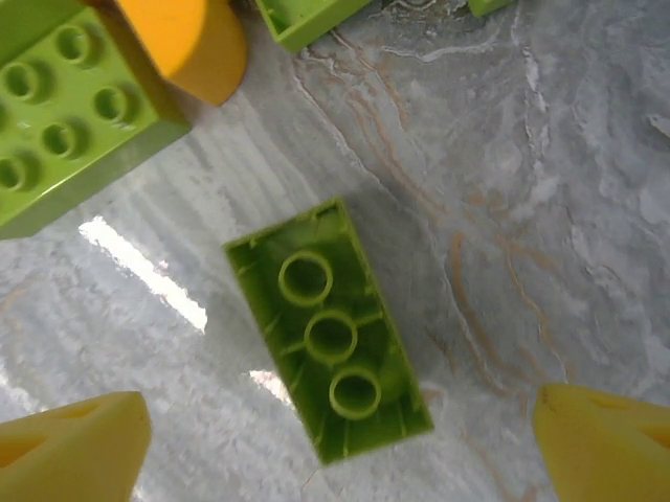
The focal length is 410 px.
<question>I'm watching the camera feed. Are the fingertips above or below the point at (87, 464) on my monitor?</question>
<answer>above</answer>
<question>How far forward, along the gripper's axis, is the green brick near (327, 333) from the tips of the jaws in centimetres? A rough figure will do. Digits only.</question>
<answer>2</answer>
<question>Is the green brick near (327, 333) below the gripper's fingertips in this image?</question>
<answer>no</answer>
